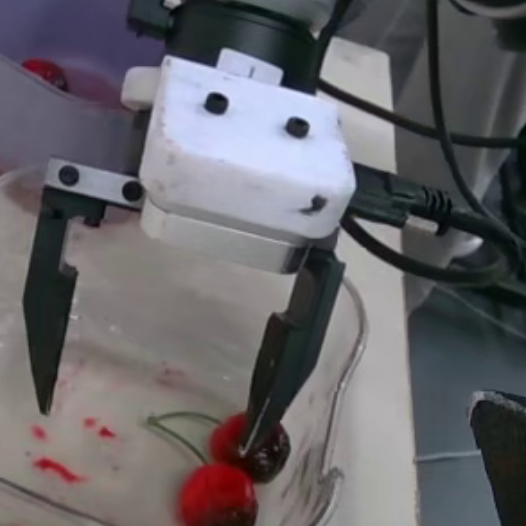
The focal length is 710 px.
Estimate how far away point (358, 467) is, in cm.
28.9
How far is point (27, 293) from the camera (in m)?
0.230
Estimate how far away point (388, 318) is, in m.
0.364
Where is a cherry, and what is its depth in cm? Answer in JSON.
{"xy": [266, 460], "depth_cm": 27.2}
